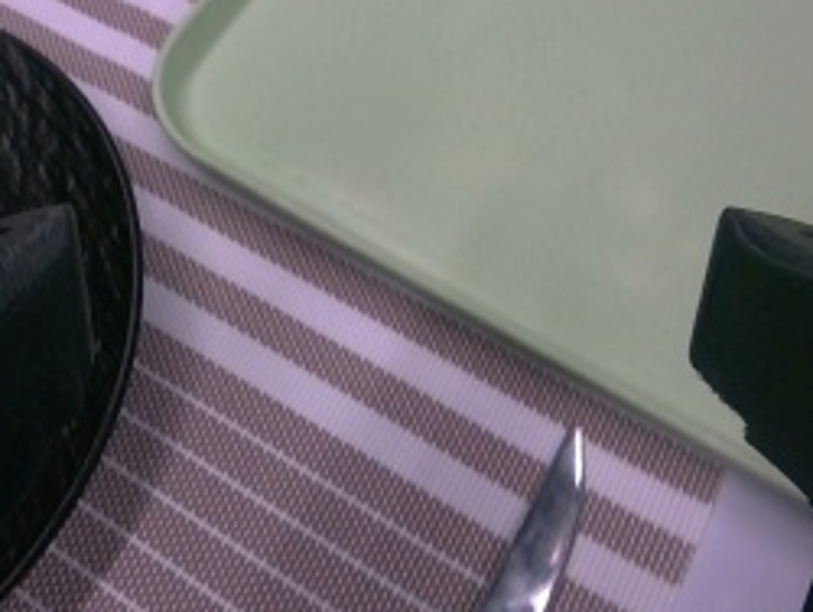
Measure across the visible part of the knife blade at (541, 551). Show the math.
True span ≈ 1.4 cm
Edge pixels: (516, 540), (566, 562)
Span in the image = √((566 - 516)² + (562 - 540)²) = 55 px
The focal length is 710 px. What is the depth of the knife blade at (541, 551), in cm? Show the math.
Distance = focal length × true span / span in the image = 710 × 1.4 / 55 = 18.1 cm
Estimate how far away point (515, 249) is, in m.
0.210
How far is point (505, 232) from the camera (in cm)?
21.2
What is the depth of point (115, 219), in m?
0.196
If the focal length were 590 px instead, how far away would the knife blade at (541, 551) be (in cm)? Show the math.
Distance = focal length × true span / span in the image = 590 × 1.4 / 55 = 15.0 cm
